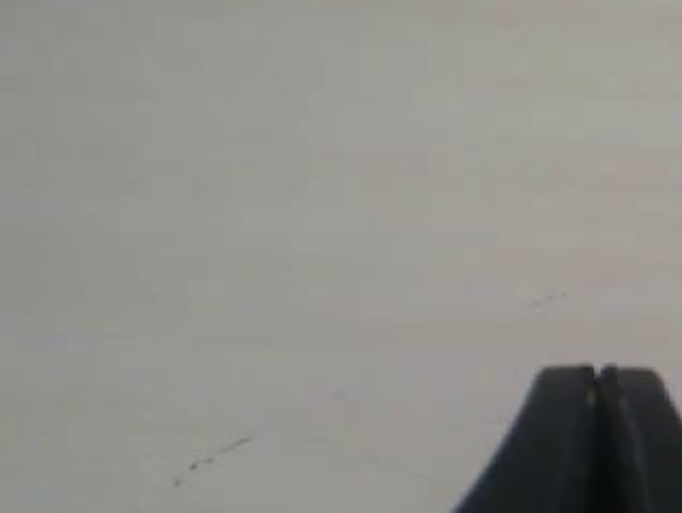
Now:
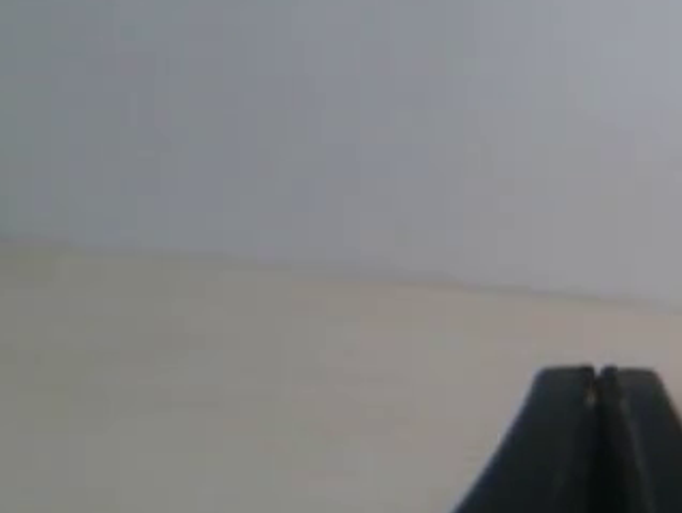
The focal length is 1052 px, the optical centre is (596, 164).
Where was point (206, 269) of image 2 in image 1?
out of view
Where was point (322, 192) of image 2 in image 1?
out of view
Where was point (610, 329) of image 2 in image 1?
out of view
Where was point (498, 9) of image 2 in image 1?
out of view
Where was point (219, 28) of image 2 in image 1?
out of view
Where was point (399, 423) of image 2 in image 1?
[575, 18]
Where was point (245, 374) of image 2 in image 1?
out of view
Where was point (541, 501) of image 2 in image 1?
on the gripper
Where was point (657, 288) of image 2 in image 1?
out of view
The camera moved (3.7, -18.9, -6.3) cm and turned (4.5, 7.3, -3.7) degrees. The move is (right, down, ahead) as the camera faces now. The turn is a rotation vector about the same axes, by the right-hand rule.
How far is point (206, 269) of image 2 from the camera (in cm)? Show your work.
Match in image 1: out of view, so can't triangulate
Estimated depth ≈ 71.2 cm
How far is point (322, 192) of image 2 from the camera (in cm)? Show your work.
Match in image 1: out of view, so can't triangulate
Estimated depth ≈ 69.1 cm
